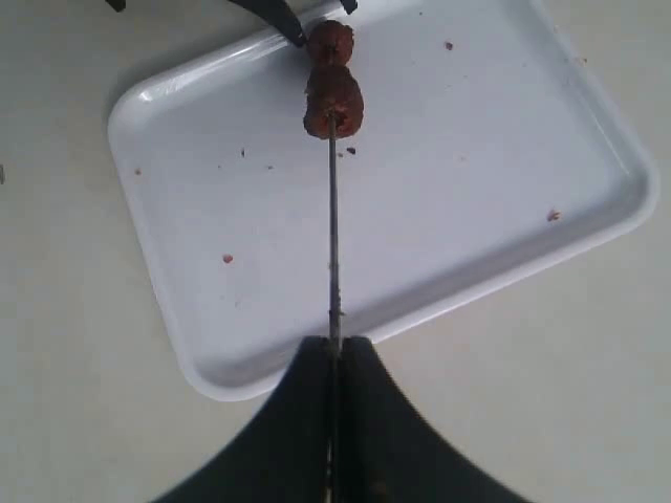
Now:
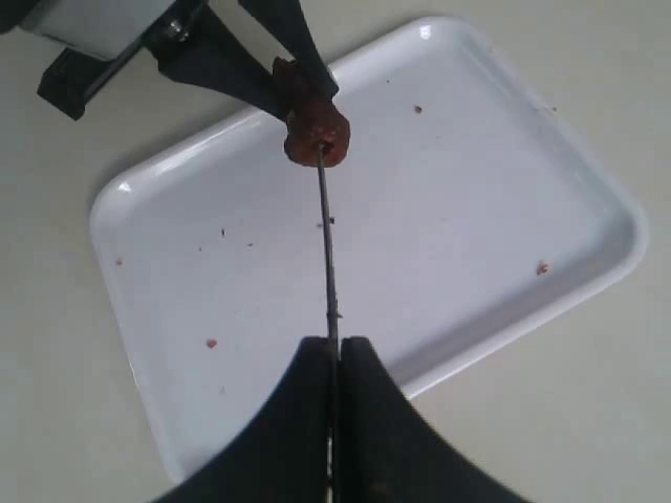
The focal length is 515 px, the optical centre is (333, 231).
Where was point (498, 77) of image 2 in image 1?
[532, 19]
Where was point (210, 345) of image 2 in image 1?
[226, 260]
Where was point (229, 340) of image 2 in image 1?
[244, 258]
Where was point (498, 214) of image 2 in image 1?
[517, 159]
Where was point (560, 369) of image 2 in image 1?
[559, 310]
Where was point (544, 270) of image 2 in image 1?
[556, 218]
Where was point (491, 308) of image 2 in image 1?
[500, 249]
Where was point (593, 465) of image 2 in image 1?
[579, 397]
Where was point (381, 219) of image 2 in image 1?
[401, 154]
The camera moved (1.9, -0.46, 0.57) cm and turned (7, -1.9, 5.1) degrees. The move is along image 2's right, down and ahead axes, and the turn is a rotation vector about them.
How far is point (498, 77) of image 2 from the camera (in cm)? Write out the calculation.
In image 1: (532, 19)
Lens distortion: small
With the camera's turn undone = (532, 19) rotated by (-7, 1.9, -5.1) degrees = (526, 70)
Parallax in x = 526 - 498 = 28 px
Pixels from centre = 526 - 333 = 193 px
Depth = (focal length × move right - pixels from centre × move ahead) / parallax = (515 × 1.9 - 193 × 0.57) / 28 = (978.5 - 110.01) / 28 = 868.49 / 28 = 31.0 cm
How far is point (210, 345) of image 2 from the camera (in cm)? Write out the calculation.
In image 1: (226, 260)
Lens distortion: small
With the camera's turn undone = (226, 260) rotated by (-7, 1.9, -5.1) degrees = (248, 332)
Parallax in x = 248 - 210 = 38 px
Pixels from centre = 248 - 333 = -85 px
Depth = (focal length × move right - pixels from centre × move ahead) / parallax = (515 × 1.9 - (-85) × 0.57) / 38 = (978.5 - (-48.45)) / 38 = 1026.95 / 38 = 27.0 cm
